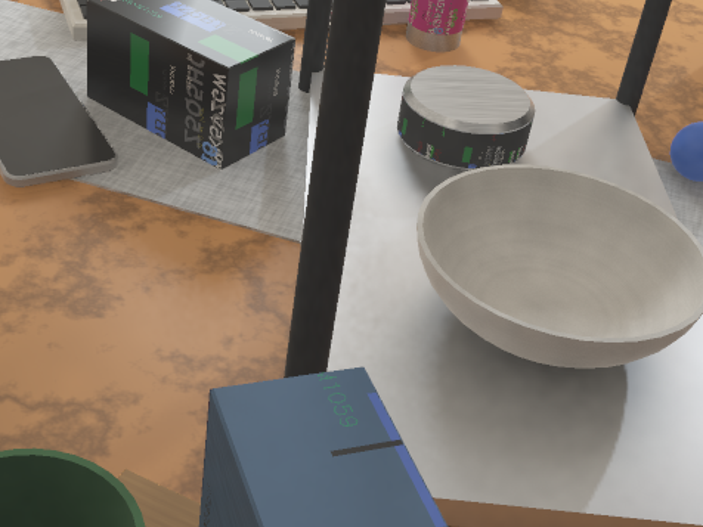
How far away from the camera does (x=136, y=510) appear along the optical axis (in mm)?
361

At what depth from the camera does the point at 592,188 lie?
2.072 feet

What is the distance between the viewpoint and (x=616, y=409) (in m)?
0.550

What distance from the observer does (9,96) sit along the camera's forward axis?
0.728m

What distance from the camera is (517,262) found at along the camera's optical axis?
629mm

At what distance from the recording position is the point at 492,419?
1.748ft

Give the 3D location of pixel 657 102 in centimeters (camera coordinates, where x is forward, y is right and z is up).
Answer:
(86.1, 23.2, 12.2)

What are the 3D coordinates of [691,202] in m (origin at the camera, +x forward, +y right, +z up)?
(0.746, 0.222, 0.040)

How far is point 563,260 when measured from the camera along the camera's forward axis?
2.074ft

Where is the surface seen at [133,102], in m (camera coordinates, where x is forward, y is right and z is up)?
(0.728, -0.144, 0.107)

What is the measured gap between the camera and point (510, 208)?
63.5 centimetres

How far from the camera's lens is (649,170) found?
739mm
